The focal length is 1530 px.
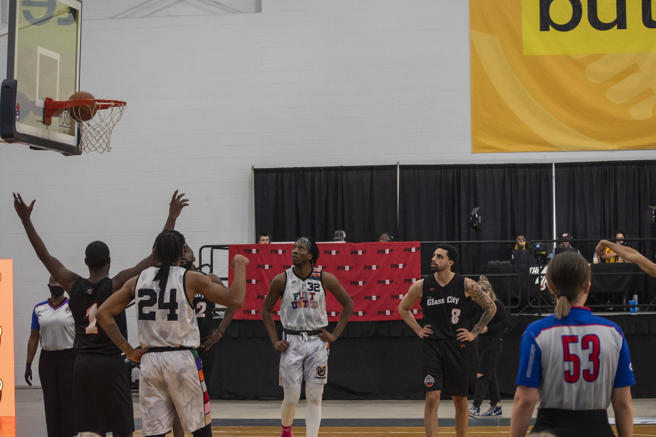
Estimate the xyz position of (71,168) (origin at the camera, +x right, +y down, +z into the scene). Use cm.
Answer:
(-531, -103, 3189)

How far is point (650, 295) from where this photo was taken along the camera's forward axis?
28.4 m

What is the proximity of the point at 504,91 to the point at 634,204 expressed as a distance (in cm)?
343

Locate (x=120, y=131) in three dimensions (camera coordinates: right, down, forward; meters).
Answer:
(-4.29, -1.79, 31.83)

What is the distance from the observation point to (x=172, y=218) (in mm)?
10445

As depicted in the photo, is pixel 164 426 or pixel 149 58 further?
pixel 149 58

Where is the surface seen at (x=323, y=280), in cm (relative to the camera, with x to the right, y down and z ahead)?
(-5, 59, 1451)

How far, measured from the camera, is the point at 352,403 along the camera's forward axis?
23929 mm

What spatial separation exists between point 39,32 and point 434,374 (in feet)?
15.3

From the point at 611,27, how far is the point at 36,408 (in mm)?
13151

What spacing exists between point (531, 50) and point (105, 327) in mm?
20443

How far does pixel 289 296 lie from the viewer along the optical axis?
14.4 m

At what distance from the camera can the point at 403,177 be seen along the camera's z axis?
1212 inches

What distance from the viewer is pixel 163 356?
9.90 m

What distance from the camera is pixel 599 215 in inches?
1196

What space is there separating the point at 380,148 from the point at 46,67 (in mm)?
19063

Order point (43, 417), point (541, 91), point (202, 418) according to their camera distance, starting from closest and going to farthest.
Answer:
point (202, 418)
point (43, 417)
point (541, 91)

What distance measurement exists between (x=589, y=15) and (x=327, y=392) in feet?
32.0

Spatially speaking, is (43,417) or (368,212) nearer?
(43,417)

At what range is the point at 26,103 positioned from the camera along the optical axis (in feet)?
37.2

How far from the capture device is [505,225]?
30.8m

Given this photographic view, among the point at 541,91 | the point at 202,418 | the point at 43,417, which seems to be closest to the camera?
the point at 202,418

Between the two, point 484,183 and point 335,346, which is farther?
point 484,183
